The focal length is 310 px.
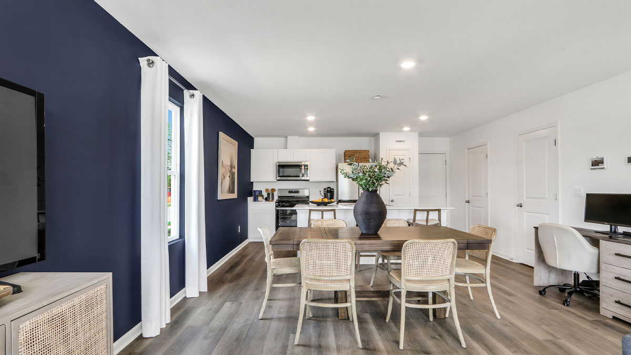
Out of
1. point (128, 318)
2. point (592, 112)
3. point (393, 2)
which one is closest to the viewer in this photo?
point (393, 2)

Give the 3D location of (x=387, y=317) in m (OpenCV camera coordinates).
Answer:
(0.64, 1.25, 2.71)

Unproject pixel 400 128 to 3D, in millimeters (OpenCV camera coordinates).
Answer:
(1701, -990, 6117)

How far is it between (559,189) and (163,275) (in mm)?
4706

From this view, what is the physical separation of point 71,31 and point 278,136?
5.43 meters

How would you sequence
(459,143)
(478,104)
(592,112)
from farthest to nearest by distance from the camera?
(459,143) → (478,104) → (592,112)

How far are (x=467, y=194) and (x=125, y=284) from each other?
6.15m

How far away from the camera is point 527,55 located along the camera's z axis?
8.85 ft

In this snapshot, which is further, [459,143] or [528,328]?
[459,143]

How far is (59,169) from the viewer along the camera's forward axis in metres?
1.69

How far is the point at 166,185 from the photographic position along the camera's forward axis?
256cm

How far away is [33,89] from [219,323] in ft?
7.12

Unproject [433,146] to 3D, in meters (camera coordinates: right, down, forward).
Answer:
(2.76, -0.72, 7.18)

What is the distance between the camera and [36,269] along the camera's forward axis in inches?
60.9

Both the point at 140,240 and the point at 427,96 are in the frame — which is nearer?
the point at 140,240

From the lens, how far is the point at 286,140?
720cm

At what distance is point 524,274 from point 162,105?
4893 mm

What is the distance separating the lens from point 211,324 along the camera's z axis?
2682 mm

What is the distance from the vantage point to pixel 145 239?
94.3 inches

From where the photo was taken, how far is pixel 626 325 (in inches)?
104

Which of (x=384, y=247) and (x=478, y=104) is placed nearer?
(x=384, y=247)

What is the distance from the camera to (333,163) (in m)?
6.89

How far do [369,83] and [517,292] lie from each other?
292cm
